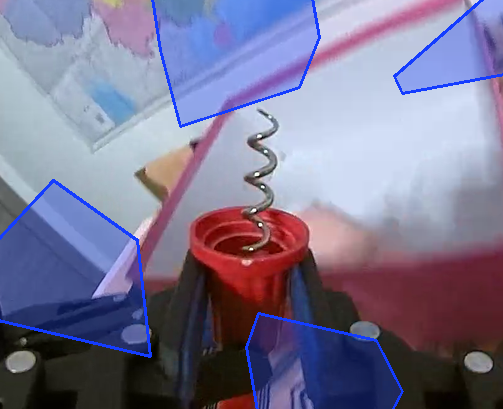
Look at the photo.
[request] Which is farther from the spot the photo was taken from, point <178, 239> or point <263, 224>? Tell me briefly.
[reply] Point <178, 239> is further.
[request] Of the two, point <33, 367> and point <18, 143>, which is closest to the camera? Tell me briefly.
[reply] Point <33, 367>, by the look of it.
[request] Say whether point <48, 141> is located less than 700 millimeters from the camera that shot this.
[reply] no
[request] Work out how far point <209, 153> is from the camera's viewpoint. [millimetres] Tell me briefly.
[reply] I'd say 406 millimeters.
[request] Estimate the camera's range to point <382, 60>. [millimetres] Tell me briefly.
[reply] It's 323 millimeters away.
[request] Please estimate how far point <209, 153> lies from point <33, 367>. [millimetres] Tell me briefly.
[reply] That's roughly 352 millimeters.
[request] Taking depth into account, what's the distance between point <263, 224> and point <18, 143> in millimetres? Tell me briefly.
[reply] I get 1206 millimeters.
